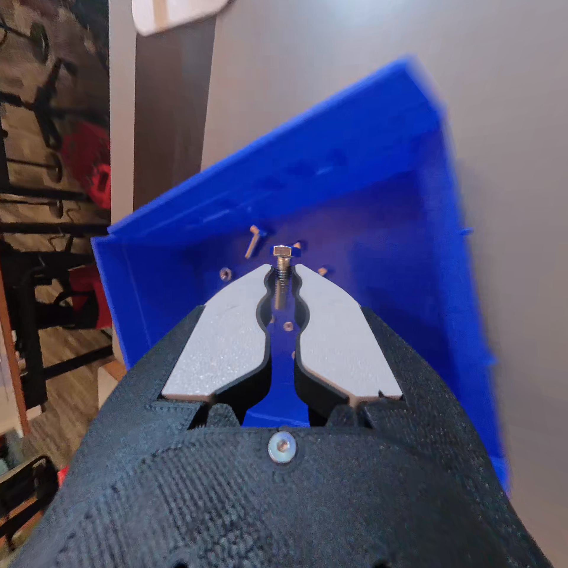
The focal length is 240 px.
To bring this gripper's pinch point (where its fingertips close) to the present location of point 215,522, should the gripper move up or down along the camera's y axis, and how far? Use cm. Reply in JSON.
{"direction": "down", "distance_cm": 4.9}

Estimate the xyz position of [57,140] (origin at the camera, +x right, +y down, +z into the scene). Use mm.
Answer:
(-1648, -1044, 1732)

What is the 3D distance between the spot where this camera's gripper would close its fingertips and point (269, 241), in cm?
11.2

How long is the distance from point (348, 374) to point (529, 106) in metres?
0.200

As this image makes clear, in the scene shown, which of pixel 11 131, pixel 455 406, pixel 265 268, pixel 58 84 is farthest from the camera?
pixel 11 131

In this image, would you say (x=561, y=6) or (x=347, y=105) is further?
(x=561, y=6)

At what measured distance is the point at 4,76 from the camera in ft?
7.280

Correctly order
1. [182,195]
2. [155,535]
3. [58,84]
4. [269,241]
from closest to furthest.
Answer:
1. [155,535]
2. [182,195]
3. [269,241]
4. [58,84]

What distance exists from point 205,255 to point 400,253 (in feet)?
0.727

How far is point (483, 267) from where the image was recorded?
0.550ft

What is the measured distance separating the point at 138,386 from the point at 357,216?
0.624ft

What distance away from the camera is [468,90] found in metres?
0.156

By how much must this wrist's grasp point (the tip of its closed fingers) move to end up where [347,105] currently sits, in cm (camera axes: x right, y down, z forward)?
(2.8, -7.0, -4.0)

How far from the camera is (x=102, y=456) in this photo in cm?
5.2

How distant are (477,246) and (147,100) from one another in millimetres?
400

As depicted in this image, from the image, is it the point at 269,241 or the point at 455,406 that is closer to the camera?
the point at 455,406

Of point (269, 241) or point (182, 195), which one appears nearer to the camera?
point (182, 195)

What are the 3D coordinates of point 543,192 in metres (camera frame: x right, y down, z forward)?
(0.160, -0.056, 0.147)

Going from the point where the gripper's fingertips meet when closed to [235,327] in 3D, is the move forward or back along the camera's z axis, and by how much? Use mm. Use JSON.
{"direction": "back", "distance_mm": 59}

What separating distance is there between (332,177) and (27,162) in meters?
2.883

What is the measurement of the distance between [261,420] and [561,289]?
0.801ft

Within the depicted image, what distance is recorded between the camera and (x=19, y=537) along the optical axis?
2774 mm

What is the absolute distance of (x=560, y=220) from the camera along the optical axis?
145mm

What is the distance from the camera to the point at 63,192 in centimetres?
140.6

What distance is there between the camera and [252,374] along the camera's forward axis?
69 millimetres

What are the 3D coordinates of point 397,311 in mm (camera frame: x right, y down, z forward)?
(95, 23, 199)

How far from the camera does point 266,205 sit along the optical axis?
0.206 metres
